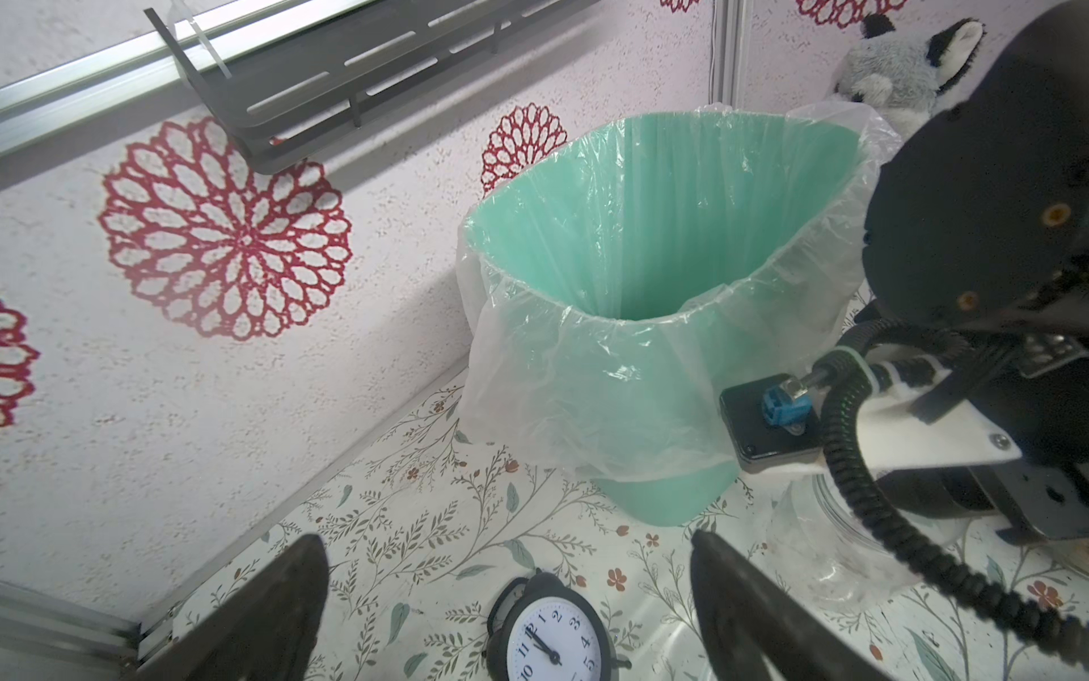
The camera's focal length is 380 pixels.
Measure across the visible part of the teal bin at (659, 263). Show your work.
Real size ~ 27.8 cm
Edges: (557, 463), (734, 111)
Size in the image = sqrt((734 - 557)**2 + (463 - 111)**2) = 394 px
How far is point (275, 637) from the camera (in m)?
0.07
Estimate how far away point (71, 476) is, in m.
0.36
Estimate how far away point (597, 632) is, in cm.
28.3
